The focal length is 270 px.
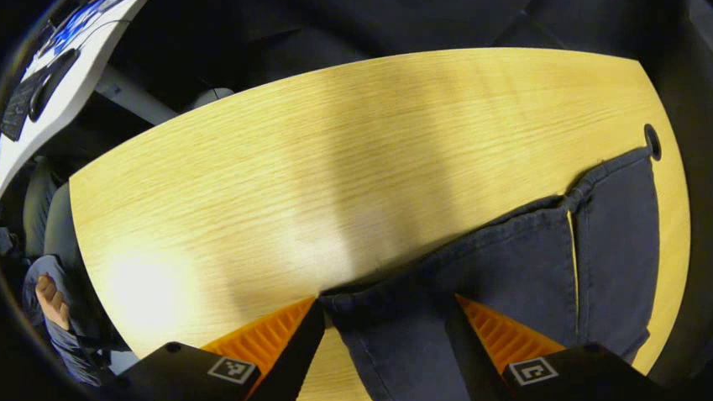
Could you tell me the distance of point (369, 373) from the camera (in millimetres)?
137

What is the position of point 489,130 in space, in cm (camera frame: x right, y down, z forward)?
(8.6, -5.2, 15.5)

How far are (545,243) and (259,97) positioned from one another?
0.211 meters

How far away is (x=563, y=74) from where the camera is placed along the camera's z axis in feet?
0.537

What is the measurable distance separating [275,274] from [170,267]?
7.3 centimetres

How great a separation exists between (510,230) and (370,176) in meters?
0.094

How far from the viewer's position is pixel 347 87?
0.146 meters

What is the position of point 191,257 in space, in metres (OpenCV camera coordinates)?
(-0.099, 0.038, 0.135)

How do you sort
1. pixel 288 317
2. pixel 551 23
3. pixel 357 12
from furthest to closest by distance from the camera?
pixel 357 12
pixel 551 23
pixel 288 317

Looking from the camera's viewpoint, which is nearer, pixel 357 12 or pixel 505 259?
pixel 505 259

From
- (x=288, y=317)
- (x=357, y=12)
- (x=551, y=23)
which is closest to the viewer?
(x=288, y=317)

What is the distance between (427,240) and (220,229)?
117 millimetres

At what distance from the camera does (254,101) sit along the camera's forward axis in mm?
140

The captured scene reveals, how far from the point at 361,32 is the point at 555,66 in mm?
579

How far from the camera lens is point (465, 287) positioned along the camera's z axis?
142mm

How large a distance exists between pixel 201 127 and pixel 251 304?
0.393 feet

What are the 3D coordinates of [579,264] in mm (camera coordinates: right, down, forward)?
(169, 58, 149)

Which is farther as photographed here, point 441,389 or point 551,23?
point 551,23

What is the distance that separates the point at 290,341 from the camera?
9.9 cm

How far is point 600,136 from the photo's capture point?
168mm

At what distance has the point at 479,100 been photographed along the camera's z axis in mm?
156

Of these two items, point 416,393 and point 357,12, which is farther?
point 357,12

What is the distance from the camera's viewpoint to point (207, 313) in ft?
0.441
